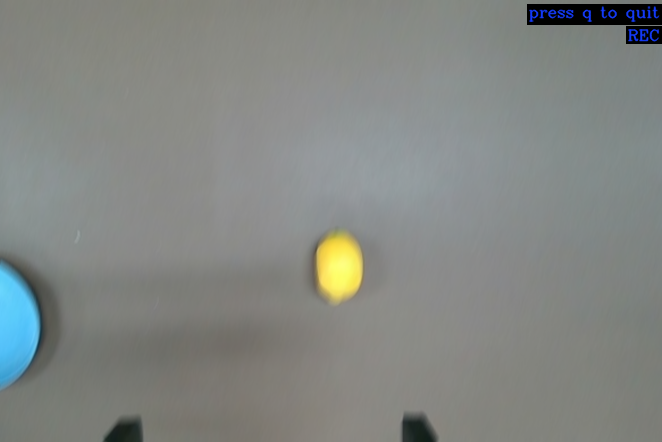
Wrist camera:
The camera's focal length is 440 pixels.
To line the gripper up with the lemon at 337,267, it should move 2.4 inches right and 0.5 inches up.
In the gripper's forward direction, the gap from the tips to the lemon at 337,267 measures 15.5 inches.
